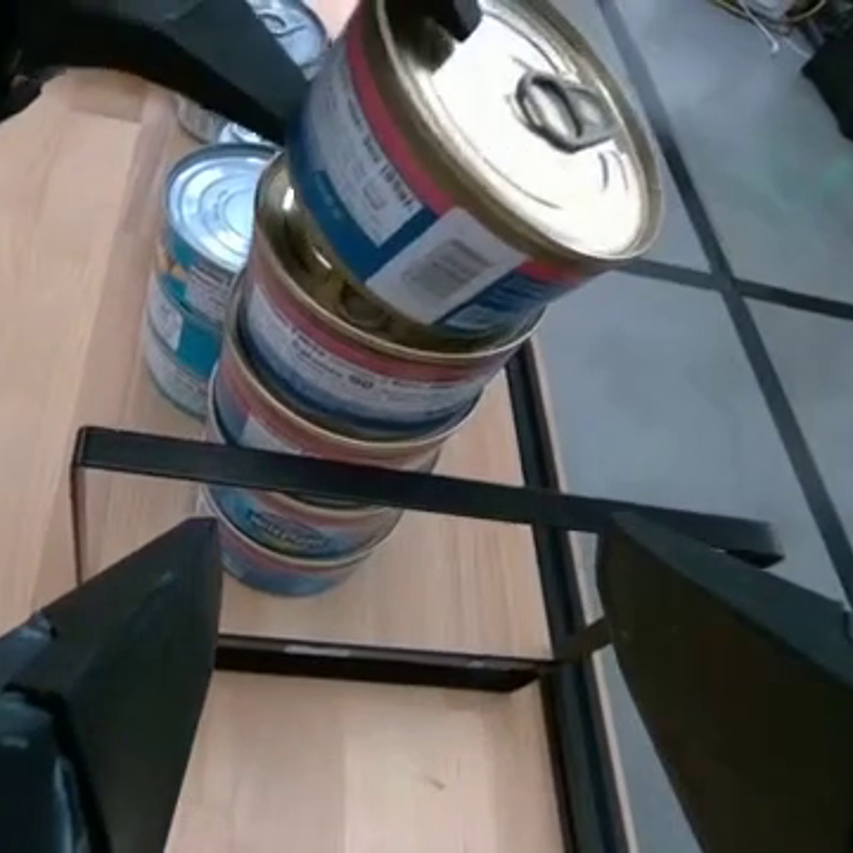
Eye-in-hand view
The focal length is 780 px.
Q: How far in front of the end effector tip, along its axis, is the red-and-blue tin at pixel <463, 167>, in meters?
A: about 0.061 meters
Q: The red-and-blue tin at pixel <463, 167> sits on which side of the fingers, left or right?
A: right
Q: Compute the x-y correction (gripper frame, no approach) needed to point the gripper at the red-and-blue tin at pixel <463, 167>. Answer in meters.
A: right: 0.015 meters, up: 0.050 meters
